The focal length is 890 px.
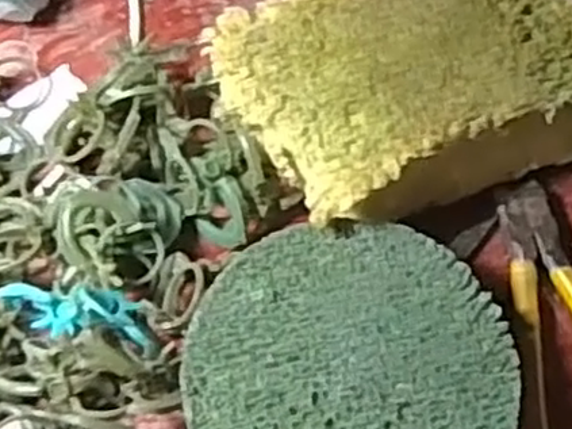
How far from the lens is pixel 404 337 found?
0.30 metres

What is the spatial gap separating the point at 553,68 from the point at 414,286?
0.321ft

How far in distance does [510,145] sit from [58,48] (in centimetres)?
19.6

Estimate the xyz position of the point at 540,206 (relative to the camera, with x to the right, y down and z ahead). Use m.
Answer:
(0.098, -0.003, 0.343)

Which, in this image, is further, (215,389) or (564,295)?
(564,295)

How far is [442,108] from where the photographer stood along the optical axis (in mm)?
312

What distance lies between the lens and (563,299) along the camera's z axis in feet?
1.08

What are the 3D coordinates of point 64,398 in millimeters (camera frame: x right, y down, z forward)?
(-72, 60, 292)

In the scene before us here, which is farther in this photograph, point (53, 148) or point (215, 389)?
point (53, 148)

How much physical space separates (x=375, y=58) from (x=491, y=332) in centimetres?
10.7

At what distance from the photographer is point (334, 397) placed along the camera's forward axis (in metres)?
0.29

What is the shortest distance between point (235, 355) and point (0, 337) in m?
0.09

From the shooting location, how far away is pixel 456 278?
308 mm

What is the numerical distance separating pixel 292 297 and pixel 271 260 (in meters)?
0.02

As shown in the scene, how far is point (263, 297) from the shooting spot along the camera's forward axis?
0.30 m

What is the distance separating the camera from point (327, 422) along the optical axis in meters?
0.28

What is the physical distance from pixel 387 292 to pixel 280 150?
6.5cm

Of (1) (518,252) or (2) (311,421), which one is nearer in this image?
(2) (311,421)

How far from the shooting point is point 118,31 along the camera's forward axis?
0.40 metres

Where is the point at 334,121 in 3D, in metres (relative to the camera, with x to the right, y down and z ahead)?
(0.017, -0.033, 0.317)

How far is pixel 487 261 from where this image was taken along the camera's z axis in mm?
343
